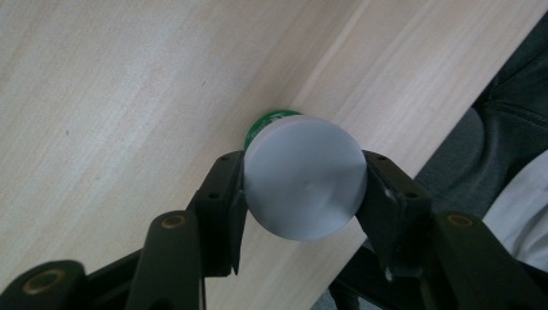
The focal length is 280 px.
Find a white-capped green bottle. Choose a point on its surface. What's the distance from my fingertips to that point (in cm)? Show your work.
Where the fingertips would meet: pixel (298, 173), depth: about 11.4 cm
White-capped green bottle: pixel (304, 185), depth: about 8.9 cm
Forward = object depth - fingertip depth = 8.9 - 11.4 = -2.5 cm
Right of the fingertips: about 0.0 cm
Down from the fingertips: about 0.2 cm
Straight-line distance = sqrt(forward^2 + right^2 + down^2) = sqrt((-2.5)^2 + 0.0^2 + 0.2^2) = 2.5 cm
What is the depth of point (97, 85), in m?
0.124
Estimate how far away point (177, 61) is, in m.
0.128
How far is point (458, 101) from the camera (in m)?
0.157
